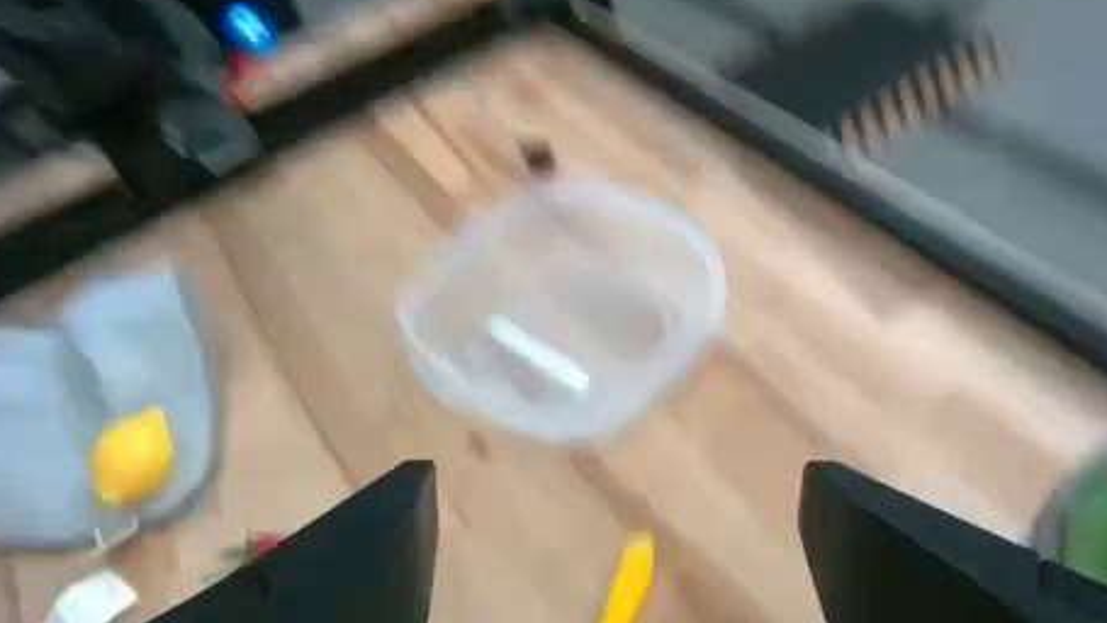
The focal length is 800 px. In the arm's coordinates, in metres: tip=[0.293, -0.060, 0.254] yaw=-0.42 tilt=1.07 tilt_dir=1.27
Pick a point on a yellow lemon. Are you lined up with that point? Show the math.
Yellow lemon: at (135, 448)
Spot straight below the gripper: below the picture
Error right in the picture: about -0.309 m
Error up in the picture: about 0.194 m
Picture right, in the arm's axes = (cos(yaw), sin(yaw)) = (cos(-0.42), sin(-0.42)) = (0.913, -0.408)
Picture up, in the arm's axes = (-sin(yaw), cos(yaw)) = (0.408, 0.913)
Move = error right * picture right + error up * picture up = -0.309 * (0.913, -0.408) + 0.194 * (0.408, 0.913) = (-0.203, 0.303) m
New position = tip + move = (0.293, -0.060) + (-0.203, 0.303) = (0.090, 0.243) m
Distance to move = sqrt((-0.203)^2 + 0.303^2) = 0.365 m
Lined up (within 0.02 m)? 0.365 >= 0.02, so no
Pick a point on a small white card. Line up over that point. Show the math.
Small white card: at (96, 597)
Spot straight below the gripper: below the picture
Error right in the picture: about -0.323 m
Error up in the picture: about 0.118 m
Picture right, in the arm's axes = (cos(yaw), sin(yaw)) = (cos(-0.42), sin(-0.42)) = (0.913, -0.408)
Picture up, in the arm's axes = (-sin(yaw), cos(yaw)) = (0.408, 0.913)
Move = error right * picture right + error up * picture up = -0.323 * (0.913, -0.408) + 0.118 * (0.408, 0.913) = (-0.247, 0.240) m
New position = tip + move = (0.293, -0.060) + (-0.247, 0.240) = (0.046, 0.180) m
Distance to move = sqrt((-0.247)^2 + 0.240^2) = 0.344 m
Lined up before moving (within 0.02 m)? 0.344 >= 0.02, so no
